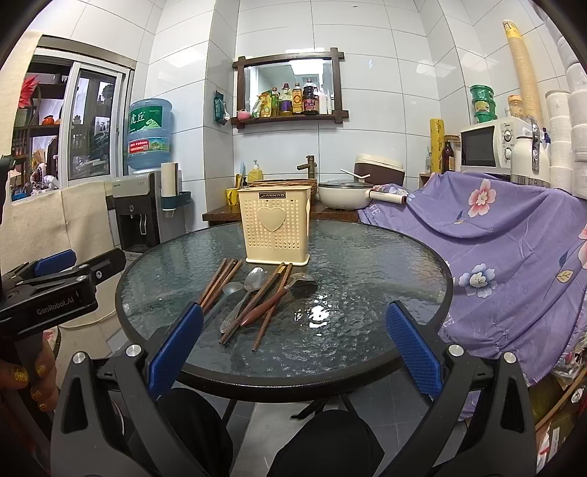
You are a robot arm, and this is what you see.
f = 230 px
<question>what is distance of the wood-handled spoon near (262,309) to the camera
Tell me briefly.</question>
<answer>Looks like 29.7 cm.</answer>
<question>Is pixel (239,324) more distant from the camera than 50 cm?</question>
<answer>no</answer>
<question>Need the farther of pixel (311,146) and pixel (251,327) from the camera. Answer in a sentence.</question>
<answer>Pixel (311,146) is deeper.</answer>
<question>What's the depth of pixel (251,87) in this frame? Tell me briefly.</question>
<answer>Close to 133.2 cm.</answer>
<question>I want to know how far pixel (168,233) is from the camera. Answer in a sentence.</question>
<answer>I'd estimate 106.4 cm.</answer>
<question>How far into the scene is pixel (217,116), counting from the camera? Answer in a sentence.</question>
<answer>That's 113.7 cm.</answer>
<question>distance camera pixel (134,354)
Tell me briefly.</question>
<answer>6.1 cm from the camera.</answer>
